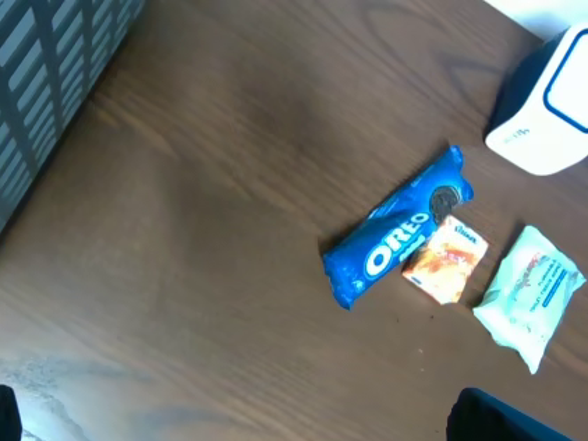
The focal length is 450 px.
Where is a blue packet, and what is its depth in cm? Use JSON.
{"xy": [400, 223], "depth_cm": 41.1}
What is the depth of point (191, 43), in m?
0.42
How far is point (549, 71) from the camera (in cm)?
42.4
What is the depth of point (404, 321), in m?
0.44
